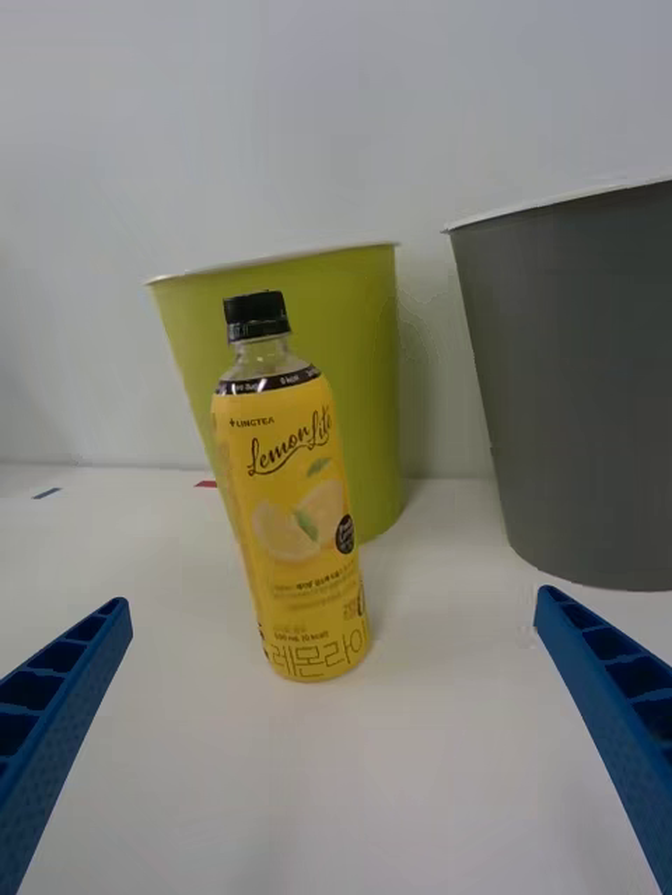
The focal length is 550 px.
Prompt: Check whether the width of the yellow plastic bottle located at 291,499 is under 1 inch.
Response: no

Prompt: So how far away from us is the light green bin located at 303,336 in this picture?
Response: 14.8 inches

Prompt: Find the distance between the gray bin located at 588,404 and the camera.
Response: 12.0 inches

Prompt: What is the maximum extent of the yellow plastic bottle located at 291,499?
Response: 8.0 inches

Prompt: Please report the distance between the lens and the yellow plastic bottle located at 291,499.
Response: 10.4 inches

